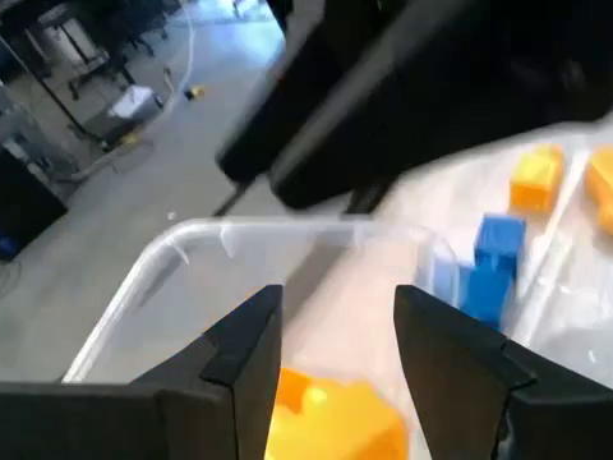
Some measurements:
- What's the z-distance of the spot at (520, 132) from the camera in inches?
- around 4.2 in
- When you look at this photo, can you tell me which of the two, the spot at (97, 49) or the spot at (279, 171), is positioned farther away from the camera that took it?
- the spot at (97, 49)
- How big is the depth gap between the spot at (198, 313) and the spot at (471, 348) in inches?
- around 9.4 in
